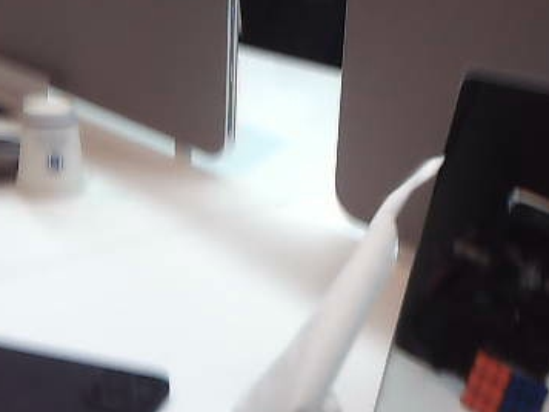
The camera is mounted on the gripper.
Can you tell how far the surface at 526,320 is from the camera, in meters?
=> 0.381
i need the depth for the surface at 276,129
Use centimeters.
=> 116.0
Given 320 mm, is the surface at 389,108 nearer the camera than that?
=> No
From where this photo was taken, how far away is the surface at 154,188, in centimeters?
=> 86.6
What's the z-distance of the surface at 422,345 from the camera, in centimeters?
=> 42.7
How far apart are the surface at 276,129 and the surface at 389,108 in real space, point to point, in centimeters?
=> 52.6
